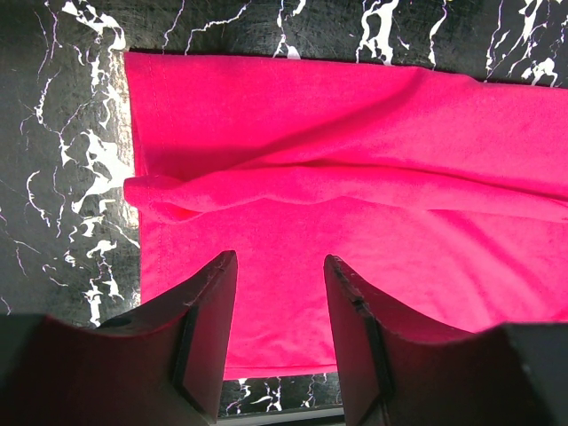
Guess how far the spot at pixel column 1, row 93 is from the lens. Answer in cm. Answer: roughly 18.7 centimeters
How far is the spot at pixel column 120, row 224 from where the picture was taken, in cm? Answer: roughly 23.9 centimeters
Determine whether the spot at pixel column 354, row 300 or the spot at pixel column 102, row 178 is closer to the camera. Answer: the spot at pixel column 354, row 300
Can you tell how far the spot at pixel column 19, row 31 is from the camera, in cm? Answer: roughly 17.5 centimeters
What's the camera's distance to the spot at pixel column 476, row 74, in cm? Answer: roughly 23.5 centimeters
